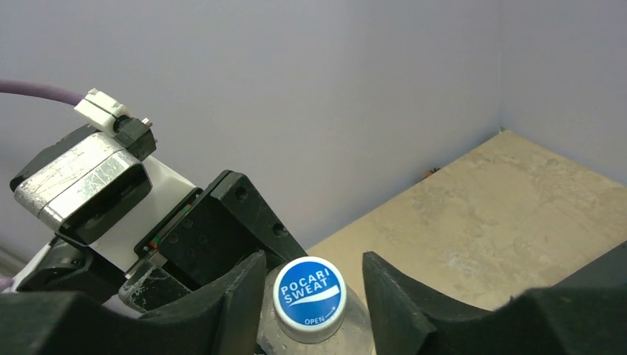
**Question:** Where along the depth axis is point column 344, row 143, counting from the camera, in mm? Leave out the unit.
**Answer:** 693

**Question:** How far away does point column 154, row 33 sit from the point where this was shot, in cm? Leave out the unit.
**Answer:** 48.3

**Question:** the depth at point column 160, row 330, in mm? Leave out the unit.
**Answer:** 46

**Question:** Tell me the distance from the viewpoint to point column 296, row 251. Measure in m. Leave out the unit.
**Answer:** 0.200

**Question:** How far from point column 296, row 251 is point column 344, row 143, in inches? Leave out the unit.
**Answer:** 20.2

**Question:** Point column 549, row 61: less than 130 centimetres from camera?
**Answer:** Yes

